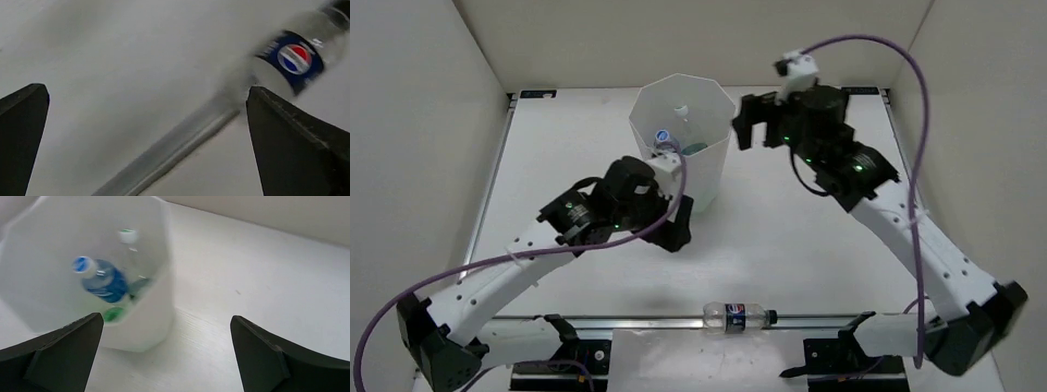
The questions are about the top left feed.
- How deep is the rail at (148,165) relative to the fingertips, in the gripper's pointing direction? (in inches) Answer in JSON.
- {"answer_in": 2.4}
